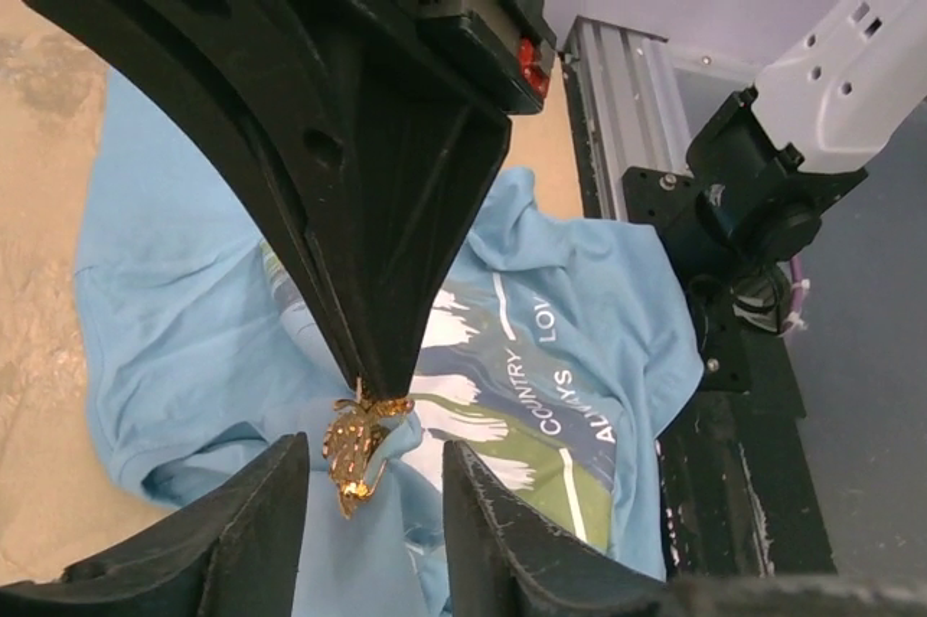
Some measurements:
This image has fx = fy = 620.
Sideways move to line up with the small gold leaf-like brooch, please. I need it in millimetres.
left 5 millimetres
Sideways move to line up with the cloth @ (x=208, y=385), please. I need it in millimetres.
left 107 millimetres
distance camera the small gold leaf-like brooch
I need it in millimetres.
161 millimetres
